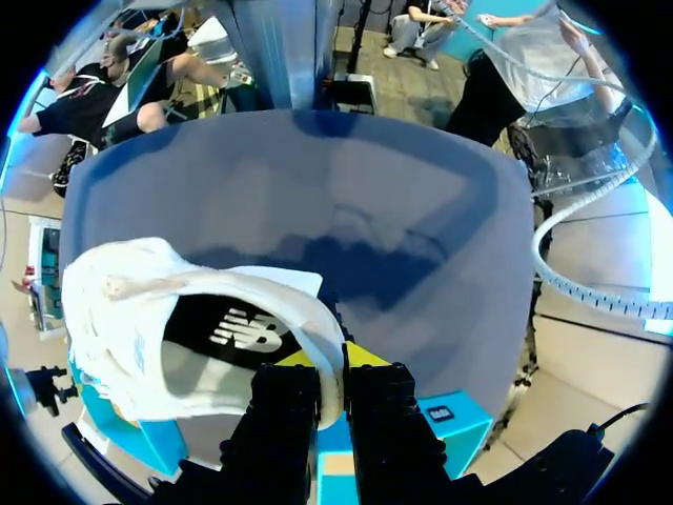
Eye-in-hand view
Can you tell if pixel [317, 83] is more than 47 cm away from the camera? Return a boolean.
True

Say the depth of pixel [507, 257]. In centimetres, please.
Approximately 44.1 cm

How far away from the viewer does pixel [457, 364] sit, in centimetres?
Approximately 42.7 cm

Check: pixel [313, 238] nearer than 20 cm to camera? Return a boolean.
False

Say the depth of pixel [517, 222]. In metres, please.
Approximately 0.446 m

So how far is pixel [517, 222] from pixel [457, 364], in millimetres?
Approximately 405 mm

